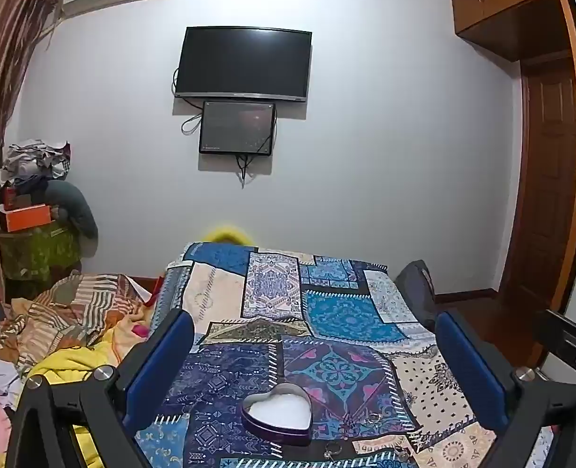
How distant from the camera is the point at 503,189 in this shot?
1.784 meters

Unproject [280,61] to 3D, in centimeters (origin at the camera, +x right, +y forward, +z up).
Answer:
(-5.8, 138.8, 94.1)

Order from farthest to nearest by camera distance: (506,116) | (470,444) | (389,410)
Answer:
(506,116)
(389,410)
(470,444)

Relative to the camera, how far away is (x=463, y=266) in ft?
6.232

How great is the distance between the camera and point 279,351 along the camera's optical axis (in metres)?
0.490

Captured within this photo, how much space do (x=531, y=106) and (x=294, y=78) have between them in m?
1.813

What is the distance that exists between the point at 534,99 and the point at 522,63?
1.183ft

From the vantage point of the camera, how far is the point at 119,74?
1.355 meters

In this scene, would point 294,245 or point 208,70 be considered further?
point 294,245

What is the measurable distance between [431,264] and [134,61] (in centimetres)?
238.1

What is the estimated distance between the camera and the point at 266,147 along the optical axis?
58.68 inches

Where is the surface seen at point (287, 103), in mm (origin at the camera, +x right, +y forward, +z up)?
(-16, 1515, 729)

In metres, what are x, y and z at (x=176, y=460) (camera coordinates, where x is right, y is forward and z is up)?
(-0.150, 0.263, -0.285)

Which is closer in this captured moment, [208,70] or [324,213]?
[208,70]

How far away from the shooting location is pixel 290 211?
166.3cm

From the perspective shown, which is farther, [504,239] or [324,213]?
[504,239]

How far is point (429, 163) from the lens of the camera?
66.03 inches

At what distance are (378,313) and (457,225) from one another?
54.61 inches

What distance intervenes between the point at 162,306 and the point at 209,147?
3.301 feet

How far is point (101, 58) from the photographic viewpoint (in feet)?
4.283

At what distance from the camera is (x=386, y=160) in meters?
1.645

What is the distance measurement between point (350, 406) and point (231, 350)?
226 millimetres

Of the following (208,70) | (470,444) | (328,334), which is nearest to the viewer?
(470,444)
